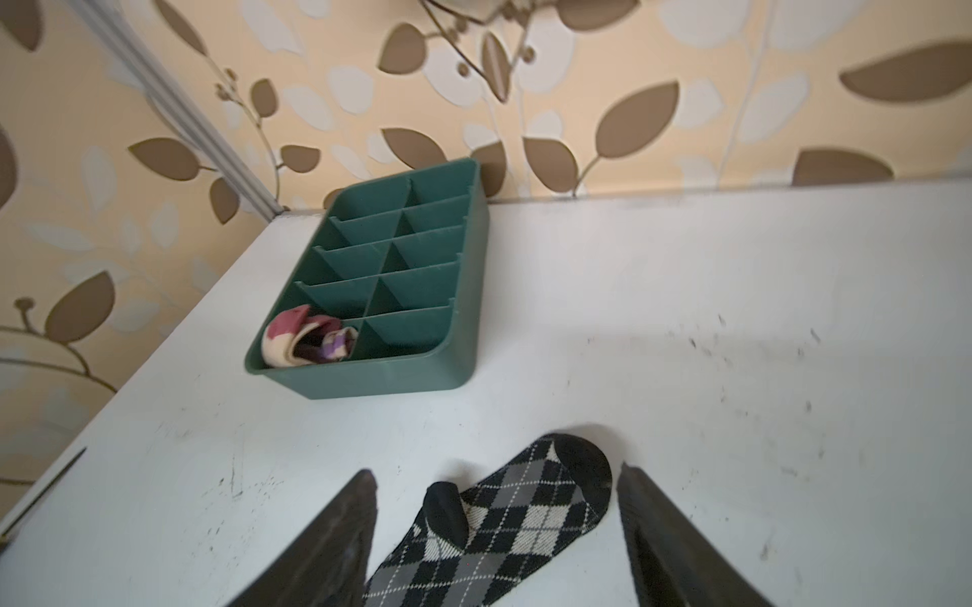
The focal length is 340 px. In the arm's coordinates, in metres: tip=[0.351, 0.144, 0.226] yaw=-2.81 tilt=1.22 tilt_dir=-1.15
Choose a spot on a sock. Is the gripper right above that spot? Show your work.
Sock: at (484, 534)
Where the gripper would land: (567, 574)
Gap right in the picture: about -0.061 m
Gap up in the picture: about 0.025 m
Picture right, in the arm's axes = (cos(yaw), sin(yaw)) = (cos(-2.81), sin(-2.81)) = (-0.946, -0.326)
Picture up, in the arm's axes = (-sin(yaw), cos(yaw)) = (0.326, -0.946)
Move = gap right * picture right + gap up * picture up = -0.061 * (-0.946, -0.326) + 0.025 * (0.326, -0.946) = (0.066, -0.004) m
Target = tip + move = (0.351, 0.144) + (0.066, -0.004) = (0.417, 0.140) m
Length of the move = sqrt(0.066^2 + (-0.004)^2) = 0.066 m
Lined up (within 0.02 m)? 0.066 >= 0.02, so no
